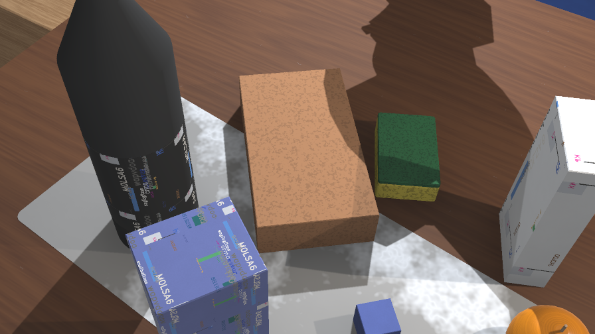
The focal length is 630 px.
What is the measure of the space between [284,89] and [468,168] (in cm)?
23.1

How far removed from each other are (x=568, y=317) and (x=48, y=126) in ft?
1.956

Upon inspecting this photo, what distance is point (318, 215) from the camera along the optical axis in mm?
620

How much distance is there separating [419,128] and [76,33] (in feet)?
1.329

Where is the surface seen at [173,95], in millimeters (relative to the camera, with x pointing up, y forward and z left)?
(58, 510, 100)

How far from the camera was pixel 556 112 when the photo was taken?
539 mm

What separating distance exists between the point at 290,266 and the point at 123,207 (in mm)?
175

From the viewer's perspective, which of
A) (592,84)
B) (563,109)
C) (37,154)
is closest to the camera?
(563,109)

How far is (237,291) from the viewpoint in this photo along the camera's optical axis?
0.414 meters

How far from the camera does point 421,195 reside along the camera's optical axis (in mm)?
686

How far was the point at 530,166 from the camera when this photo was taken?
1.953 feet

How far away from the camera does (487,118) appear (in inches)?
30.62

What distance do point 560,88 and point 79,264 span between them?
2.041 ft

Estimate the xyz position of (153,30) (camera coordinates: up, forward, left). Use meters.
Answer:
(0.103, 0.474, 0.108)

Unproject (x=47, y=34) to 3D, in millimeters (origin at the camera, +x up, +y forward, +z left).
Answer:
(180, 856, 340)

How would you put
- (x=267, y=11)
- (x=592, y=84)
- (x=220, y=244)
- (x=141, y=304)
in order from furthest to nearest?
1. (x=267, y=11)
2. (x=592, y=84)
3. (x=141, y=304)
4. (x=220, y=244)

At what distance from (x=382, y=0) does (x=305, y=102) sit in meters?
0.292

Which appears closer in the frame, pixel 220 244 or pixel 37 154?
pixel 220 244

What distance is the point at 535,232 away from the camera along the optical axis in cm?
56.2

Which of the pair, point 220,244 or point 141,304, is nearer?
point 220,244

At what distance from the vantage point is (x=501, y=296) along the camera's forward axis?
0.623 meters

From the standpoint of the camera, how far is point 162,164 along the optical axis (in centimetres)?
54.3
